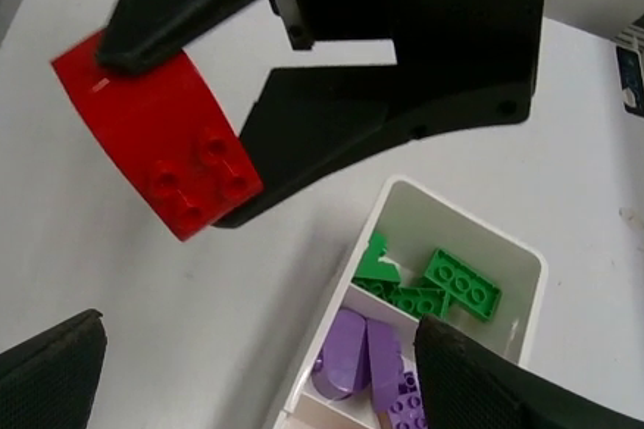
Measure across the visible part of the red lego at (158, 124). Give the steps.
Actual size ≈ 3.1 cm
Edge pixels: (109, 156), (209, 92)
Size in pixels = sqrt((209 - 109)^2 + (156 - 92)^2) = 119 px
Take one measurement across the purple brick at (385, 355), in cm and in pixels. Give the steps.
Actual size ≈ 6.0 cm
Edge pixels: (383, 324), (390, 406)
Size in pixels = sqrt((390 - 383)^2 + (406 - 324)^2) = 82 px
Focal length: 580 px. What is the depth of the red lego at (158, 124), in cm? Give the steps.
Distance from the camera = focal length * actual size / size in pixels = 580 * 3.1 / 119 = 15.1 cm
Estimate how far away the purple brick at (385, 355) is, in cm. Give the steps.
Distance from the camera = focal length * actual size / size in pixels = 580 * 6.0 / 82 = 42.4 cm
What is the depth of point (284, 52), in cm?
57.5
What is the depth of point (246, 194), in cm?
17.5
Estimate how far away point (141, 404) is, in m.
0.410
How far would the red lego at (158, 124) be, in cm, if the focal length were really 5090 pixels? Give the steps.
Distance from the camera = focal length * actual size / size in pixels = 5090 * 3.1 / 119 = 132.6 cm
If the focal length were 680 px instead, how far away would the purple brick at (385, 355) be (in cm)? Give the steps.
Distance from the camera = focal length * actual size / size in pixels = 680 * 6.0 / 82 = 49.8 cm
